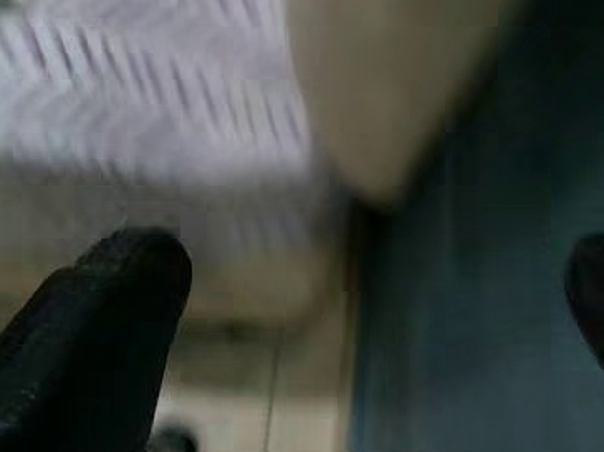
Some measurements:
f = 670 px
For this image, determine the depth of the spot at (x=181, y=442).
74.6 centimetres
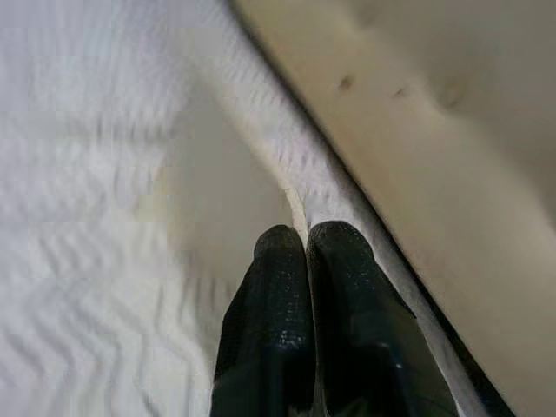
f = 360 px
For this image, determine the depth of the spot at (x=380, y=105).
42.1 centimetres
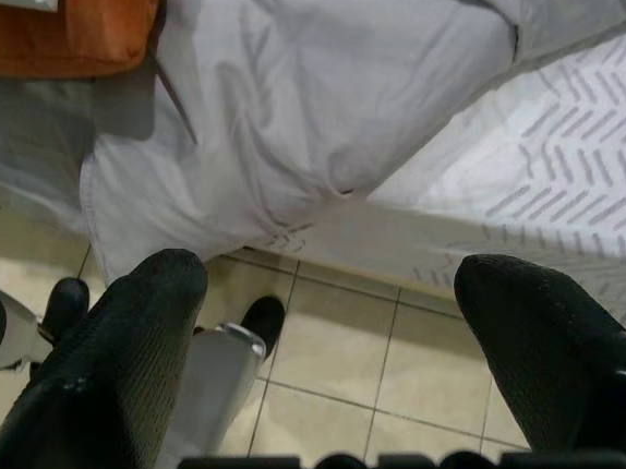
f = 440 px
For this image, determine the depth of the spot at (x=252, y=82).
29.6 centimetres
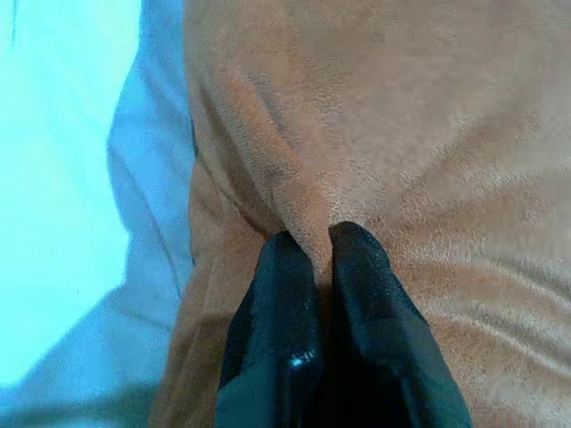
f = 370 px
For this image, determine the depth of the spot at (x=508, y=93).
11.3 centimetres
